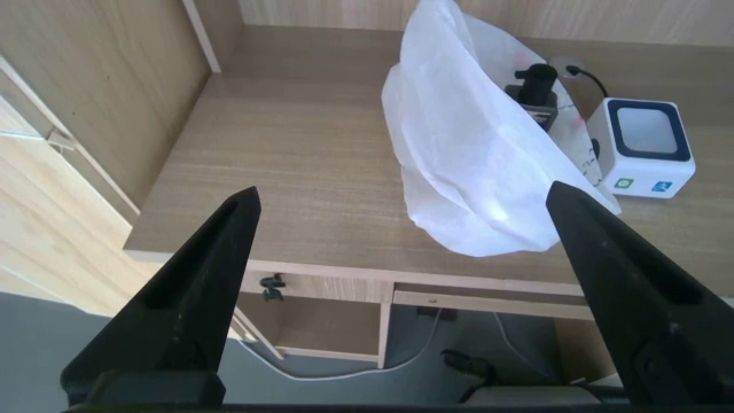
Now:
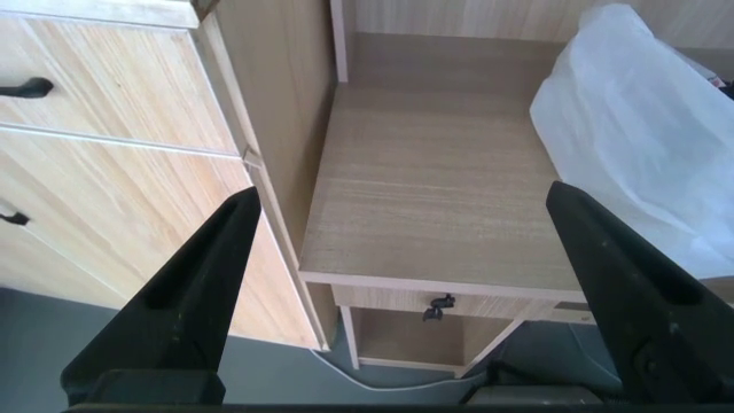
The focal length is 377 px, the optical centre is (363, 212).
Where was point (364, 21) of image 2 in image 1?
[248, 13]
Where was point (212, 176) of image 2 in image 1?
[31, 157]
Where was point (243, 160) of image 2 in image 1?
[48, 141]
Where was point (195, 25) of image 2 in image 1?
out of view
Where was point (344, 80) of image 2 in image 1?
[217, 70]
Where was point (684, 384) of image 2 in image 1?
on the gripper
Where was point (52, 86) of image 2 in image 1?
out of view
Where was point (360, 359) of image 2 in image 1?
[279, 348]
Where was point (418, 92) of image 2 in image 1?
[287, 82]
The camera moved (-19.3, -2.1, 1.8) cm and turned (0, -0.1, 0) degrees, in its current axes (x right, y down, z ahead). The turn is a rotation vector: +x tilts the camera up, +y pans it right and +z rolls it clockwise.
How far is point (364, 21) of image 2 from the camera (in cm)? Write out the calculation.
Match in image 1: (248, 13)
Lens distortion: small
With the camera's turn undone = (248, 13) rotated by (0, 0.1, 0) degrees = (249, 13)
Shift in x = 249 − 364 = -115 px
Pixels from centre = 249 − 363 = -114 px
Depth = (focal length × move right − pixels from centre × move ahead) ÷ shift = (377 × (-19.3) − (-114) × 1.8) ÷ (-115) = (-7276.1 − (-205.2)) ÷ (-115) = -7070.9 ÷ (-115) = 61.5 cm
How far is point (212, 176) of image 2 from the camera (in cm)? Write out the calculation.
Match in image 1: (31, 157)
Lens distortion: small
With the camera's turn undone = (31, 157) rotated by (0, 0.1, 0) degrees = (32, 157)
Shift in x = 32 − 212 = -180 px
Pixels from centre = 32 − 363 = -331 px
Depth = (focal length × move right − pixels from centre × move ahead) ÷ shift = (377 × (-19.3) − (-331) × 1.8) ÷ (-180) = (-7276.1 − (-595.8)) ÷ (-180) = -6680.3 ÷ (-180) = 37.1 cm
